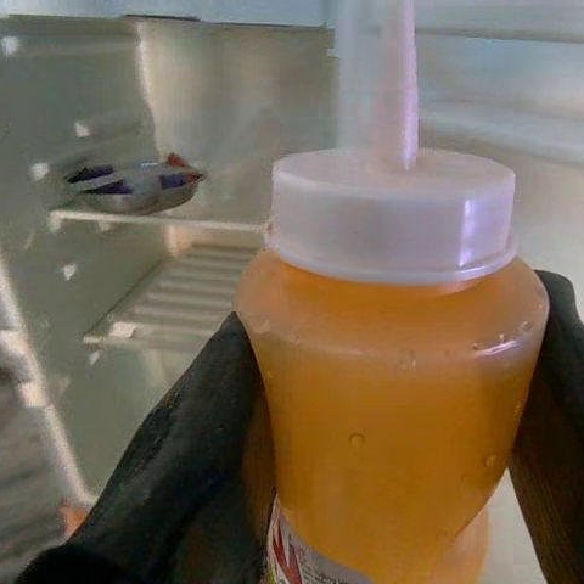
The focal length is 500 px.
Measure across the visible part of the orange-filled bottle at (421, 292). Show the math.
Real size ≈ 4.4 cm
Opposite edges: (237, 292), (544, 292)
Size in pixels = 544 - 237 = 307 px
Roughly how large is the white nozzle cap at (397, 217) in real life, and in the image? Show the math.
Real size ≈ 3.2 cm
Opposite edges: (271, 217), (510, 217)
Size in pixels = 510 - 271 = 239 px
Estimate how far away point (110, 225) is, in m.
0.663
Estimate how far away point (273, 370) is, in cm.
6.7
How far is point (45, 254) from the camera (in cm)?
55.8
